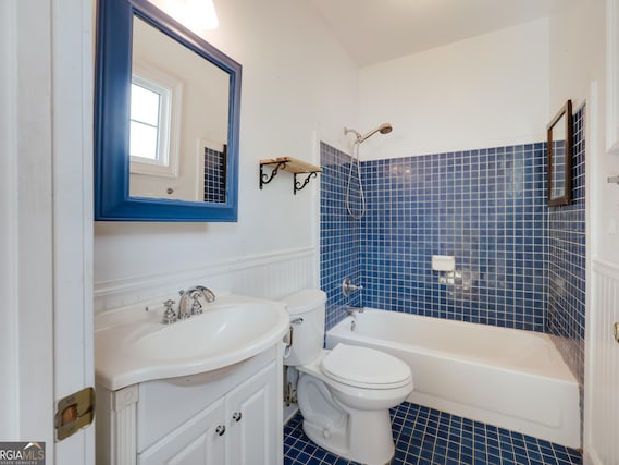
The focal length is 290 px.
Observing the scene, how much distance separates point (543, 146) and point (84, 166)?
8.89ft

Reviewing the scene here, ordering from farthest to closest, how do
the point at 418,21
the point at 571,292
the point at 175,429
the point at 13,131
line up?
the point at 418,21
the point at 571,292
the point at 175,429
the point at 13,131

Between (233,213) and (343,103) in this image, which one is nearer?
(233,213)

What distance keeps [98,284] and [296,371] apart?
1.25 metres

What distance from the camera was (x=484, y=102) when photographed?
2.26m

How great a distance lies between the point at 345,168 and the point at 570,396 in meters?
2.09

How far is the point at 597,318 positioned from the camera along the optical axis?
1.25 metres

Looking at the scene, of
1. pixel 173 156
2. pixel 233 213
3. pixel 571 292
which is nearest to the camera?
pixel 173 156

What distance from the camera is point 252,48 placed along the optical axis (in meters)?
1.51

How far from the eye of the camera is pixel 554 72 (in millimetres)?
1940

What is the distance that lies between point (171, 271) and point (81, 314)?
0.71 m

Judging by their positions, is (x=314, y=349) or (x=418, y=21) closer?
(x=314, y=349)

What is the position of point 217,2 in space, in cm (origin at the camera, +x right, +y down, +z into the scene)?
(-40, -101, 130)

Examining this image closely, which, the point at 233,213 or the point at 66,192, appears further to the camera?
the point at 233,213

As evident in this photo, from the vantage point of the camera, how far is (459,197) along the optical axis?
2361 millimetres

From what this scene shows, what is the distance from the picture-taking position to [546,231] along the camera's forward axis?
2.08 m

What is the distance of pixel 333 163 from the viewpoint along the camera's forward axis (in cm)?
231

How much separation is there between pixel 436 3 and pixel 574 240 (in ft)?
5.82

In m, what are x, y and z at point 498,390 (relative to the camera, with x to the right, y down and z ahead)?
(1.13, 0.94, 1.67)

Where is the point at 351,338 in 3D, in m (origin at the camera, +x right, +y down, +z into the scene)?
(0.32, 0.77, 2.11)

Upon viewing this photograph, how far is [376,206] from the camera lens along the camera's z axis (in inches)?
107

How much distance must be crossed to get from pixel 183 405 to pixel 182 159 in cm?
84

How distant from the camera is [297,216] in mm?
1890
